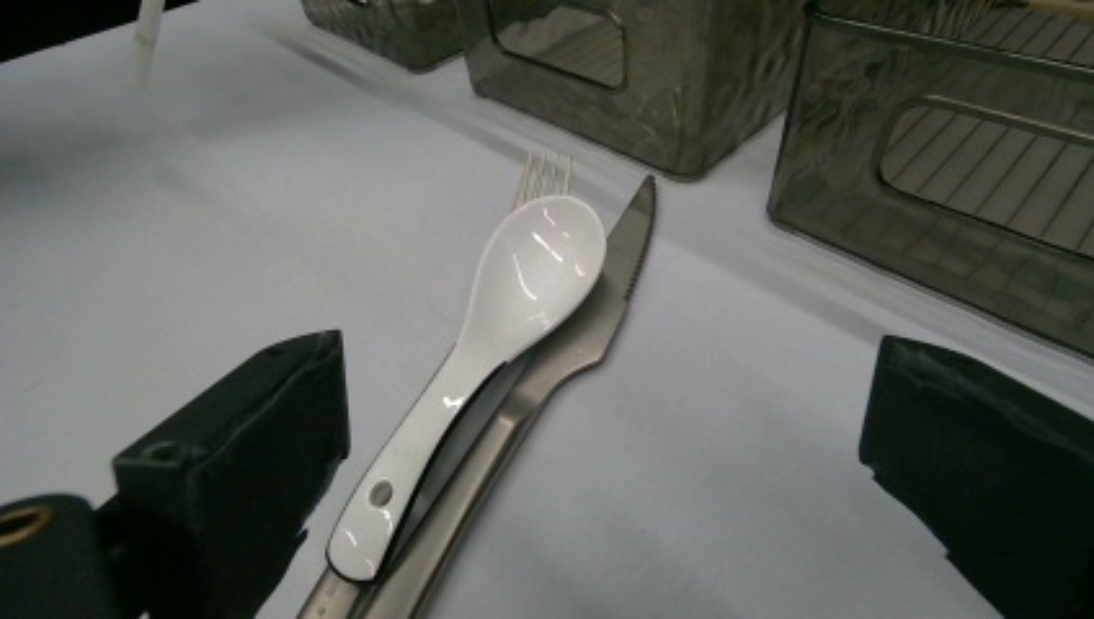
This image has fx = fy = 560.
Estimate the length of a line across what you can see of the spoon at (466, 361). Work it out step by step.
True size ≈ 13.1 cm
Edges: (328, 546), (585, 203)
Size in pixels = √((585 − 328)² + (546 − 203)²) = 429 px
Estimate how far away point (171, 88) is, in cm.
36.5
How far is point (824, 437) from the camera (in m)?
0.152
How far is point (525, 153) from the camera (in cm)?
26.4
